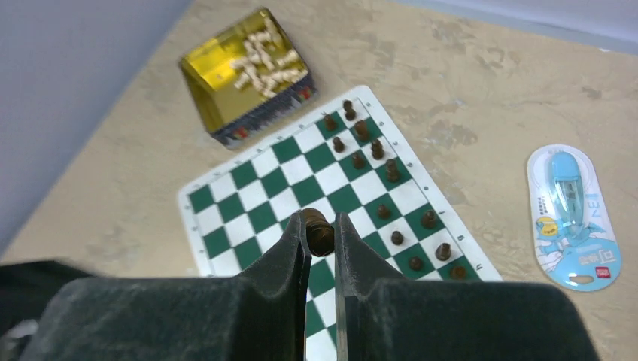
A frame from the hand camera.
Estimate the depth separation of the spot at pixel [97, 105] relative to the spot at pixel [300, 185]. No need to be exact.
=> The spot at pixel [97, 105] sits 14 cm further back.
How far is the blue packet seen at [575, 218] from me, looking through this camera? No need to be exact.
=> Its depth is about 36 cm.
Under 63 cm from the camera, the spot at pixel [561, 130]? Return a boolean.
=> true
Compute the norm of the vector from the blue packet seen at [575, 218] to the spot at pixel [487, 214]. No need to be exact.
=> Best guess: 9 cm.
How much further from the lens than the spot at pixel [487, 214] is the spot at pixel [260, 95]? No need to be exact.
=> I'd say 13 cm.
